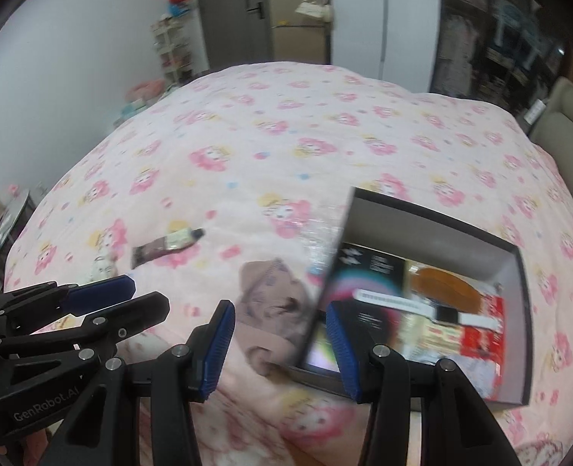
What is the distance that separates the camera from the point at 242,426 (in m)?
0.161

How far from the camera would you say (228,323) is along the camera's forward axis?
10.6 centimetres

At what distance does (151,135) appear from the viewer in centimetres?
60.8

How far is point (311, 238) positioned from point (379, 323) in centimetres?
17.1

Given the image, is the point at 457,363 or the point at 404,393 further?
the point at 457,363

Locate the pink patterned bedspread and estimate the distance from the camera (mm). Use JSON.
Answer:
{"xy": [283, 135], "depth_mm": 560}

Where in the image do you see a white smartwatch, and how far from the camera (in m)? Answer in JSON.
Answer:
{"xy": [428, 310], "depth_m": 0.250}

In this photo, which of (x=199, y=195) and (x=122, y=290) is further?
(x=199, y=195)

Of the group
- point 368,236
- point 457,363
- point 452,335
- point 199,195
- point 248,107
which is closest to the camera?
point 457,363

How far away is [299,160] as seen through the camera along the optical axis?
490 mm

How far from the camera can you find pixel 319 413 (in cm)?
20.7

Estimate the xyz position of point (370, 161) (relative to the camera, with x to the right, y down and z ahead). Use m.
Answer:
(0.187, -0.160, 0.486)

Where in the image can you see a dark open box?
(512, 252)

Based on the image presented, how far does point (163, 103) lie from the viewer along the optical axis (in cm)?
80.4

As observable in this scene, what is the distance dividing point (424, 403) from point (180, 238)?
1.285ft

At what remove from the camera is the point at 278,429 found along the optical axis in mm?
200

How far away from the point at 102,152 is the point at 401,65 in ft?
6.109

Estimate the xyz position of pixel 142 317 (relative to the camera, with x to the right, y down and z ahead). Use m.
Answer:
(-0.080, 0.046, 0.107)

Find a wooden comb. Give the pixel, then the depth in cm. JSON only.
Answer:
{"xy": [445, 287], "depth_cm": 26.5}

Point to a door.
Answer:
(237, 21)

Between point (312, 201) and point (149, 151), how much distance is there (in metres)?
0.468

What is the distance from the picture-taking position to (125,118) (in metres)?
1.435
